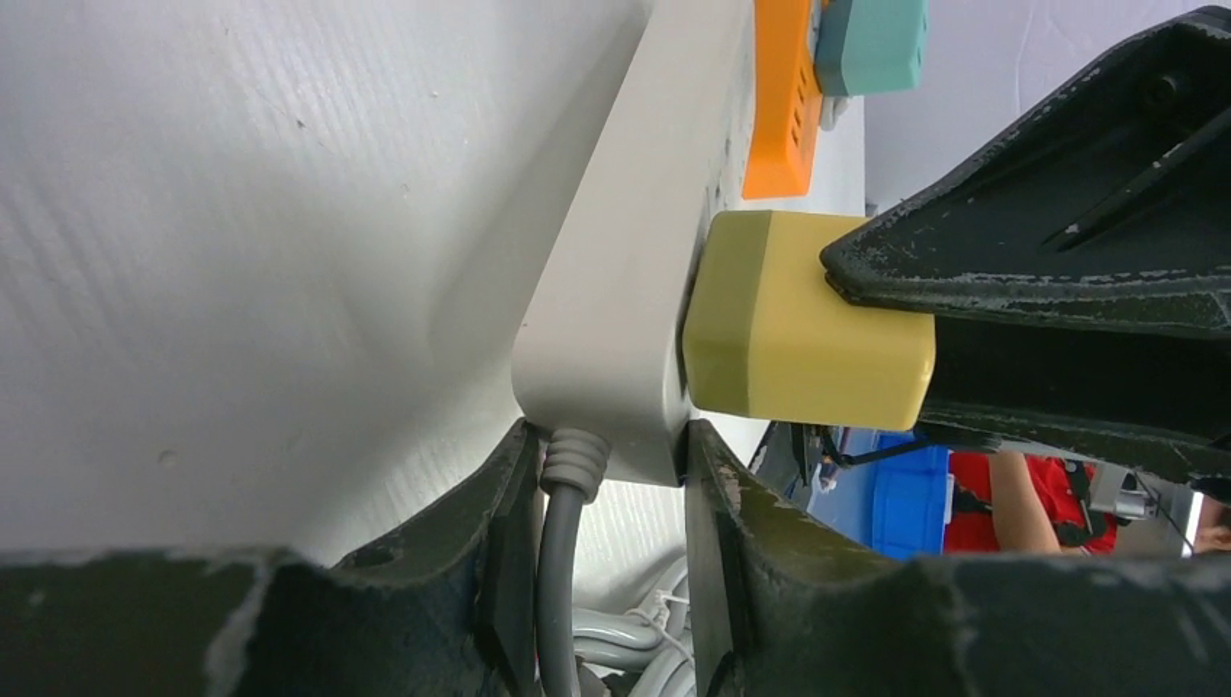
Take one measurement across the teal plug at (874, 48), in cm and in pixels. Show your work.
Actual span ≈ 4.7 cm
Endpoints: (816, 48), (922, 48)
Span in the image = 922 - 816 = 106 px
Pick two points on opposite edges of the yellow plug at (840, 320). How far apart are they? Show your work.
Actual span ≈ 4.5 cm
Endpoints: (688, 307), (934, 329)
Span in the image = √((934 - 688)² + (329 - 307)²) = 247 px
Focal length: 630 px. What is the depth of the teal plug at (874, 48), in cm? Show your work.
Depth = focal length × actual span / span in the image = 630 × 4.7 / 106 = 27.9 cm
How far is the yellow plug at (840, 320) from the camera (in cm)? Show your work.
Depth = focal length × actual span / span in the image = 630 × 4.5 / 247 = 11.5 cm
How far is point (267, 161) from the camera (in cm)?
10.6
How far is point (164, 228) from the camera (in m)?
0.093
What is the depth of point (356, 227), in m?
0.122
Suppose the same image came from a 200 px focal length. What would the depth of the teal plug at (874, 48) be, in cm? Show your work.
Depth = focal length × actual span / span in the image = 200 × 4.7 / 106 = 8.9 cm
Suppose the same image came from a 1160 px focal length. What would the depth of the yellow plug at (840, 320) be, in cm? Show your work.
Depth = focal length × actual span / span in the image = 1160 × 4.5 / 247 = 21.1 cm
